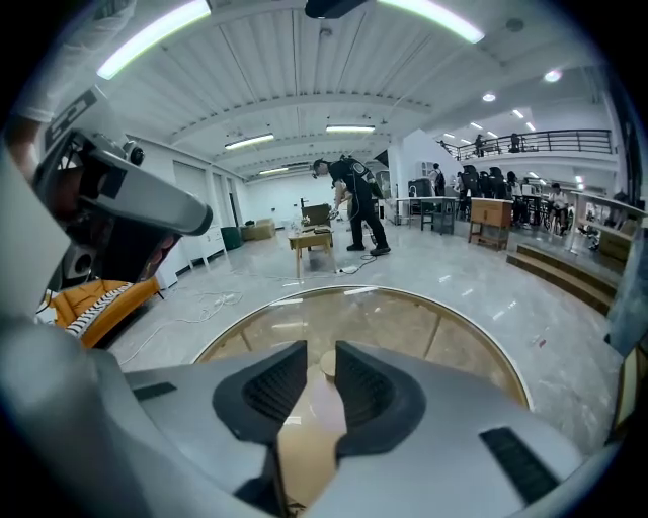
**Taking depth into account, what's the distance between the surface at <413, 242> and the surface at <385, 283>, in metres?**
approximately 1.53m

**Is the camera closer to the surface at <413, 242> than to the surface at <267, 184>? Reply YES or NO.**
YES

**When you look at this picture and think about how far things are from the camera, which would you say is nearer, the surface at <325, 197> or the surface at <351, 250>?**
the surface at <351, 250>

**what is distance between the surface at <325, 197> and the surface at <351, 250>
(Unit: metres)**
approximately 3.32m

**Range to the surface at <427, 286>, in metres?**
approximately 1.12m

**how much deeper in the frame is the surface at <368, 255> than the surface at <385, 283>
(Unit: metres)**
approximately 0.73m

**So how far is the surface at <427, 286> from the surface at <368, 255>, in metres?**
approximately 0.98m

